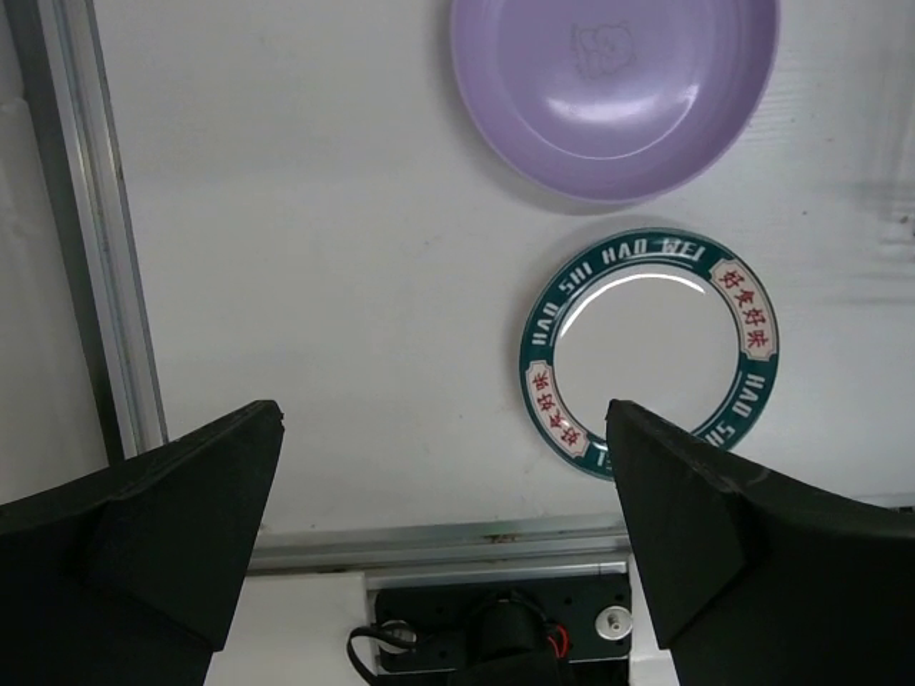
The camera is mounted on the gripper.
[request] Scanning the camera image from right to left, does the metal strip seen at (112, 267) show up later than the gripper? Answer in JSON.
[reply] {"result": "yes"}
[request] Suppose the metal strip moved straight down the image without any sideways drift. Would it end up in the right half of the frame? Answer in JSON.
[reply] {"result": "no"}
